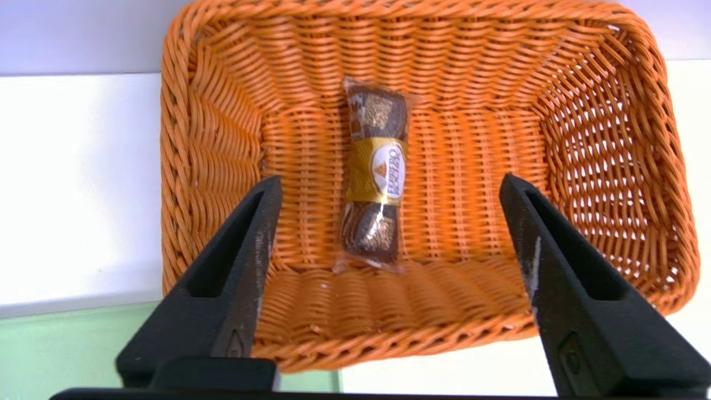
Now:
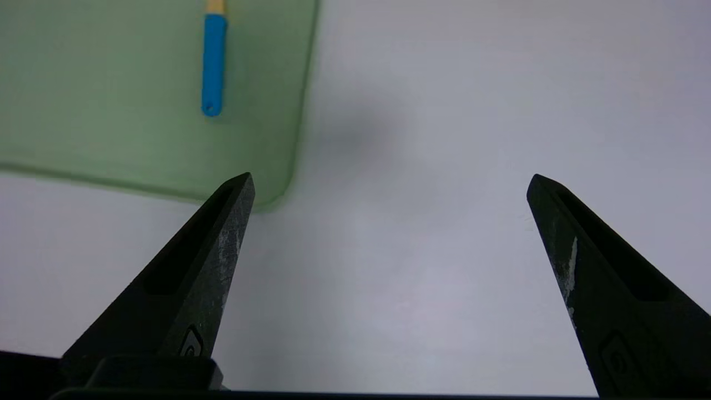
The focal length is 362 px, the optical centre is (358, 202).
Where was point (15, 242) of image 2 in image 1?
out of view
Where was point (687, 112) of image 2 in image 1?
out of view
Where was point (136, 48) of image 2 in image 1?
out of view
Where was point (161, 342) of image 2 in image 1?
on the gripper
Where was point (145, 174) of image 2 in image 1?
out of view
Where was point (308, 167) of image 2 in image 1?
out of view
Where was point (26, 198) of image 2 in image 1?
out of view
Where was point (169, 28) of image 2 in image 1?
out of view
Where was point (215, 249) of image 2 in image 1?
on the gripper
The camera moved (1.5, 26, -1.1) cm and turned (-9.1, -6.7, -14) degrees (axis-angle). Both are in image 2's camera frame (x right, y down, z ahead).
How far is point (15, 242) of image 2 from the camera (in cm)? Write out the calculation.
Match in image 1: out of view, so can't triangulate
Depth: about 28.5 cm
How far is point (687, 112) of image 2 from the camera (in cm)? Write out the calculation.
Match in image 1: out of view, so can't triangulate
Depth: about 29.8 cm
